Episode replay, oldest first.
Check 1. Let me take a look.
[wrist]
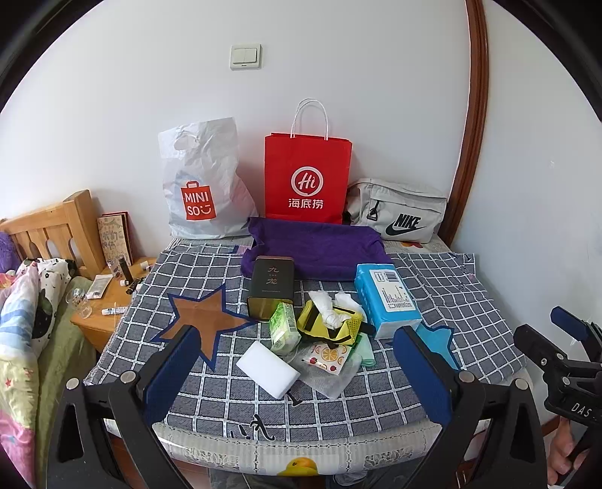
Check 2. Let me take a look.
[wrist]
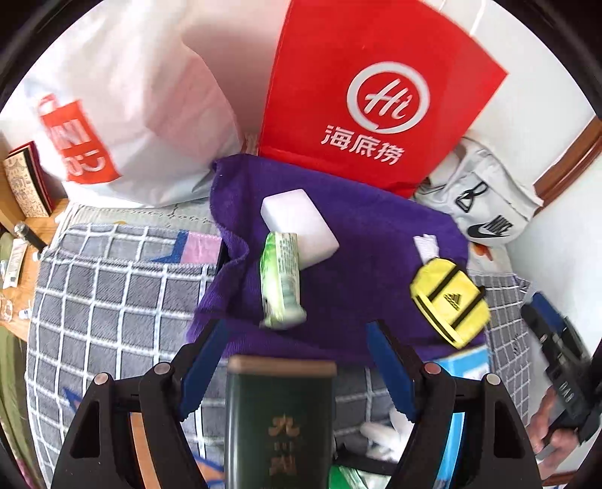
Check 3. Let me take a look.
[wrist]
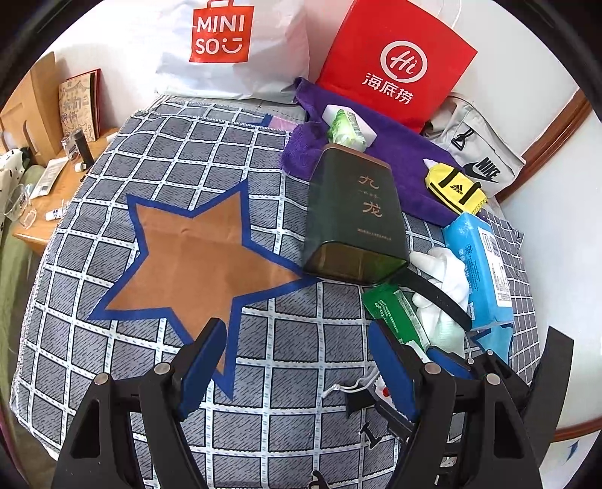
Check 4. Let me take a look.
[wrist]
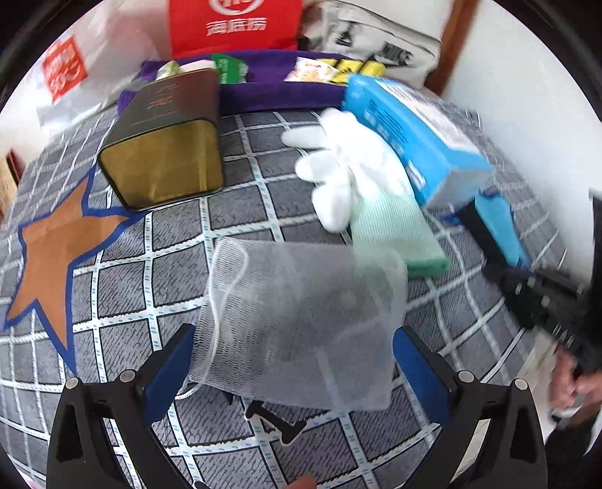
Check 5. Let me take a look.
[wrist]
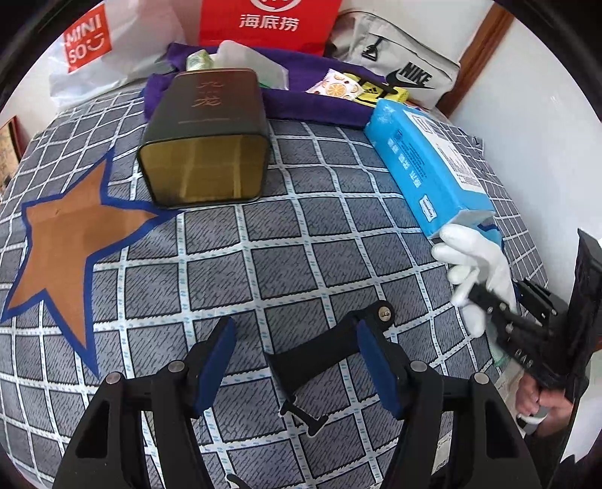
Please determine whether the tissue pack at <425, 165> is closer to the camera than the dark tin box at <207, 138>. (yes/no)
No
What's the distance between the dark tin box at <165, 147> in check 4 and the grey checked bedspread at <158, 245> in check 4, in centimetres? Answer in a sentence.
A straight line from the dark tin box at <165, 147> in check 4 to the grey checked bedspread at <158, 245> in check 4 would be 6.2 centimeters long.
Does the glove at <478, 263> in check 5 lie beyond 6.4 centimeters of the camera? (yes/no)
Yes
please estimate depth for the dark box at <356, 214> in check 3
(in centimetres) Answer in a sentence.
Seen from the camera, the dark box at <356, 214> in check 3 lies at a depth of 17.2 centimeters.
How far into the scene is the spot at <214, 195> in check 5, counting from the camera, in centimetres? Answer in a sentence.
The range from the camera to the spot at <214, 195> in check 5 is 15.0 centimeters.
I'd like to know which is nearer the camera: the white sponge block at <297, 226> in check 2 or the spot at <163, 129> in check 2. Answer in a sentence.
In the depth comparison of the white sponge block at <297, 226> in check 2 and the spot at <163, 129> in check 2, the closer one is the spot at <163, 129> in check 2.
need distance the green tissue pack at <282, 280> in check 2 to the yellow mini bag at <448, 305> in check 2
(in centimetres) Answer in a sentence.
distance from the green tissue pack at <282, 280> in check 2 to the yellow mini bag at <448, 305> in check 2 is roughly 20.8 centimeters
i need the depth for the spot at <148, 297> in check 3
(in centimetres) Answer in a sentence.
The range from the camera to the spot at <148, 297> in check 3 is 15.7 centimeters.
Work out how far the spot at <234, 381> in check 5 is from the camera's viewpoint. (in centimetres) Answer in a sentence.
The range from the camera to the spot at <234, 381> in check 5 is 11.2 centimeters.
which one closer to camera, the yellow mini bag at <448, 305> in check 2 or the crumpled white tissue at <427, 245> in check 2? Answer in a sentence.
Between the yellow mini bag at <448, 305> in check 2 and the crumpled white tissue at <427, 245> in check 2, the one closer to the camera is the yellow mini bag.
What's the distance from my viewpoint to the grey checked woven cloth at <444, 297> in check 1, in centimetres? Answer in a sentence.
By my estimate, the grey checked woven cloth at <444, 297> in check 1 is 47.6 centimeters from the camera.
